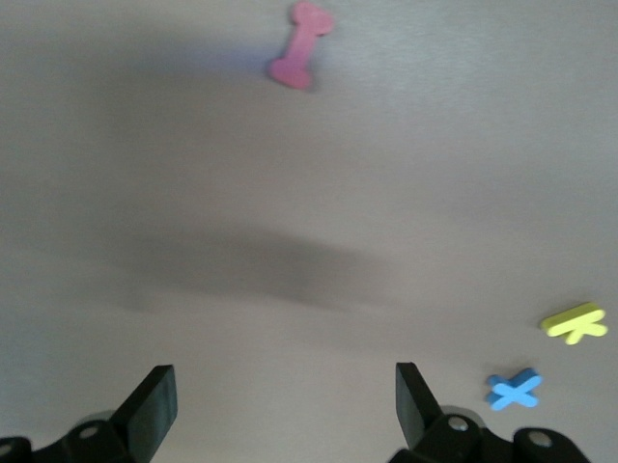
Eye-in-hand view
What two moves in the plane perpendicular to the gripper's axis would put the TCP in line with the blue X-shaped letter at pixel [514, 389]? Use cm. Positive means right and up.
[14.5, -5.2]

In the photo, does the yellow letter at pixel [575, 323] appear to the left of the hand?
nope

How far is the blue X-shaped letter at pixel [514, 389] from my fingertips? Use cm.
17.0

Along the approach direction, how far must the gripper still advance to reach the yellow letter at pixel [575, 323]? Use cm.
5.7

